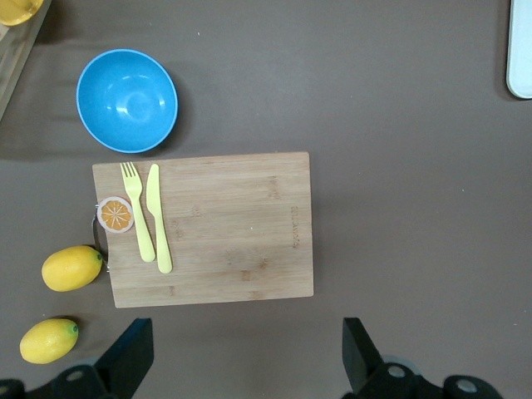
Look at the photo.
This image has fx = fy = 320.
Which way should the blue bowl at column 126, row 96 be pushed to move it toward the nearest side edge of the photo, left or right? left
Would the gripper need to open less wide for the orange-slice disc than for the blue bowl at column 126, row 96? yes
